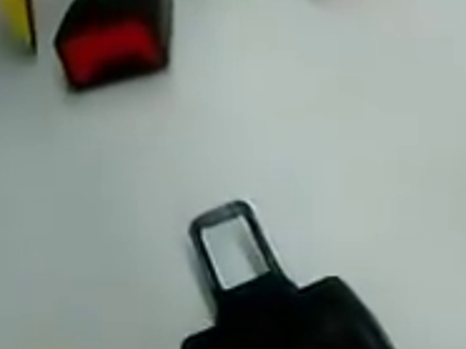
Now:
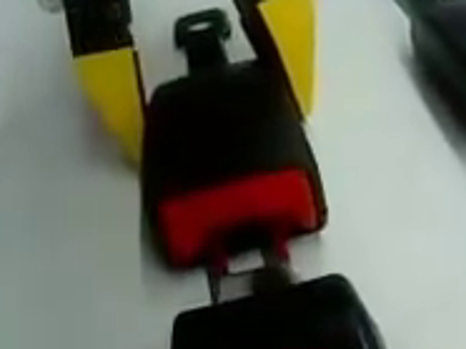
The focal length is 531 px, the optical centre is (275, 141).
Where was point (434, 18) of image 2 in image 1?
out of view
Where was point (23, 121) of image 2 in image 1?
out of view
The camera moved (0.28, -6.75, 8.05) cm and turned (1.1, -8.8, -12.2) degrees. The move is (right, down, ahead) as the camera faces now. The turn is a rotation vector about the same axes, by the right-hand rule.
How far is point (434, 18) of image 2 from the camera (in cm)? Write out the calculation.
Same point in image 1: out of view, so can't triangulate
Depth by eye ≈ 20.3 cm
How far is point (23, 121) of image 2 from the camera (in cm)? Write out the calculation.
Same point in image 1: out of view, so can't triangulate
Depth by eye ≈ 23.3 cm
